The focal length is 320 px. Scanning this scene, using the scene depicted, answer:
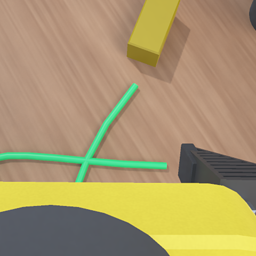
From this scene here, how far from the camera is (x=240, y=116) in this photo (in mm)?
262

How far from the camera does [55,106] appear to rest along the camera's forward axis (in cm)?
25.9

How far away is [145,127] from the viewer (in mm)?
258

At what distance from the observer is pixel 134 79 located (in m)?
0.27

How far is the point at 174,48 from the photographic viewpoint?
0.27 meters

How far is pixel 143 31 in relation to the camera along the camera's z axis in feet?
0.81

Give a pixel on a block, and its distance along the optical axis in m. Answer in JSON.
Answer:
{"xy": [152, 30], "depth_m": 0.248}

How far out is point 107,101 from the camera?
0.858 ft

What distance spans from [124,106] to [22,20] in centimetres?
11.9

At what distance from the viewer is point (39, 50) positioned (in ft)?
0.88

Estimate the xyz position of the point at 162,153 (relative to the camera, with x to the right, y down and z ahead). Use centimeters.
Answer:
(2.8, 2.1, 25.4)

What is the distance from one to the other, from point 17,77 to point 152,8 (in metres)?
0.12

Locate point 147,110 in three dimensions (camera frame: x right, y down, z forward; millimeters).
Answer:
(16, -14, 261)
